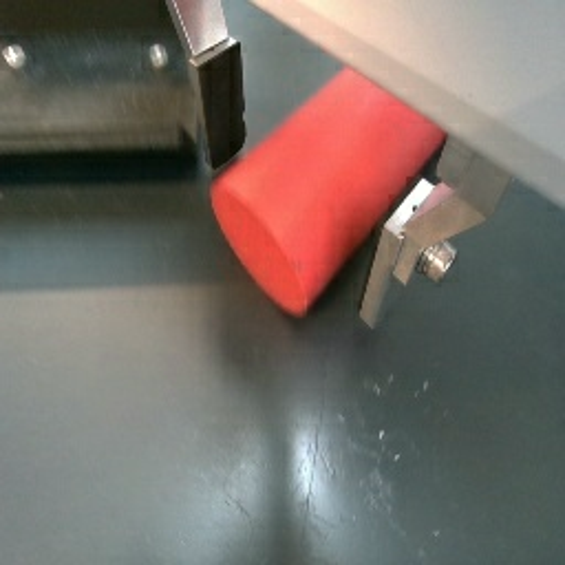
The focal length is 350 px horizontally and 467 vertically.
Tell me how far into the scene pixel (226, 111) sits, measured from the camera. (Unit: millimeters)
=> 164mm.
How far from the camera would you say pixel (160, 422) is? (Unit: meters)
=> 0.125m or so.
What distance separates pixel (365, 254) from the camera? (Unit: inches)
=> Estimated at 6.2in.
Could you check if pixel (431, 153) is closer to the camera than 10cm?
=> no
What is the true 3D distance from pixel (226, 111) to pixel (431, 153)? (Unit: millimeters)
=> Somewhere around 100mm.
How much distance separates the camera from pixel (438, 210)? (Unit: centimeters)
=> About 9.9cm from the camera.
